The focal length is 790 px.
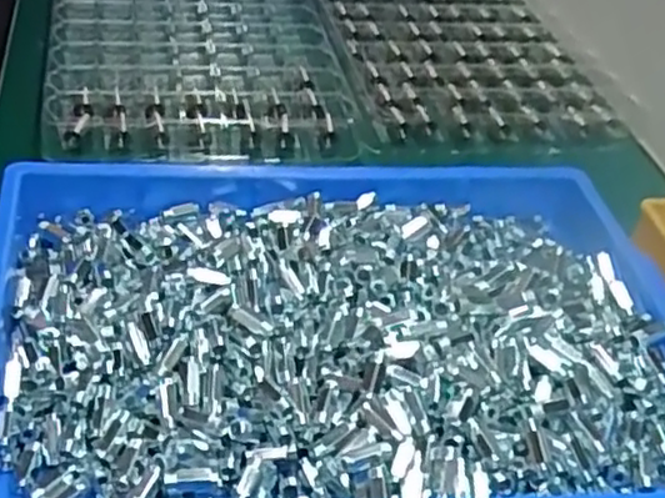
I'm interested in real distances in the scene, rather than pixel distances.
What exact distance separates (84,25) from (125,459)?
1.624ft

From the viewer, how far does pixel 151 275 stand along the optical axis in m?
0.47

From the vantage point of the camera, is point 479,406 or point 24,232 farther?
point 24,232

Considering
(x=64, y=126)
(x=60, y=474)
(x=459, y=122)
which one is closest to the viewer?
(x=60, y=474)

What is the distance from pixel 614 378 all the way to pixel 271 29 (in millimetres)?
477

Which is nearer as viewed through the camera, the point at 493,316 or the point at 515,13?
the point at 493,316

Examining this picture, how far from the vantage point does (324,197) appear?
0.57 meters

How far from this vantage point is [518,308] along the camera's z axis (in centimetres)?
49.3

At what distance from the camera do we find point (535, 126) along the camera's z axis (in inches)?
28.74

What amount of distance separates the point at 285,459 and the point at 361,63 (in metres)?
0.46

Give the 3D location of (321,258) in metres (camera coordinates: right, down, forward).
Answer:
(-0.008, 0.007, 0.492)

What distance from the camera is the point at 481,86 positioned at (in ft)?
2.50

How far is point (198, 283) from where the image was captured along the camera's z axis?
1.522 feet

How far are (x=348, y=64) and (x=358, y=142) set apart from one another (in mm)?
144

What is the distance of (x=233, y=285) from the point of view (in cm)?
46.2

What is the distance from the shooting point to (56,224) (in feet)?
1.70

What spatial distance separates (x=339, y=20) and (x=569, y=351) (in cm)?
47.2

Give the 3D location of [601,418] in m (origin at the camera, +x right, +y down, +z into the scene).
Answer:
(0.150, 0.096, 0.455)

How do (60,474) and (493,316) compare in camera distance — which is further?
(493,316)

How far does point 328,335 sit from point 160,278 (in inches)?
4.22

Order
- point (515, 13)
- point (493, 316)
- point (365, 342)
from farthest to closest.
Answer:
point (515, 13) > point (493, 316) > point (365, 342)

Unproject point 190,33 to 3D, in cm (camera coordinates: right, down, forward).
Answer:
(-13.9, -20.7, 76.4)

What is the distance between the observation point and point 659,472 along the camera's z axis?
454 millimetres
